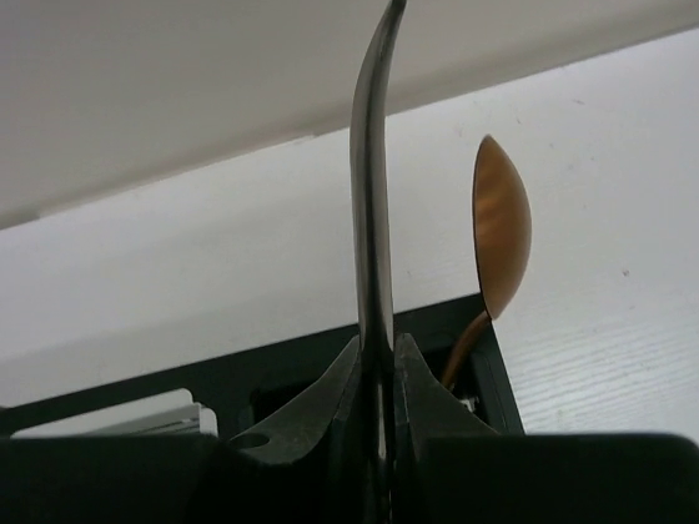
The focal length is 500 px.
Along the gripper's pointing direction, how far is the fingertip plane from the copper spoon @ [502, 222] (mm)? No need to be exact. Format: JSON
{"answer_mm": 11}
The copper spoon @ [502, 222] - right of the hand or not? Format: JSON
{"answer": true}
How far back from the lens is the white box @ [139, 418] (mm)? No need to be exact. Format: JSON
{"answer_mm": 168}
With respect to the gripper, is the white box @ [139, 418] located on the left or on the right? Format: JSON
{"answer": "left"}
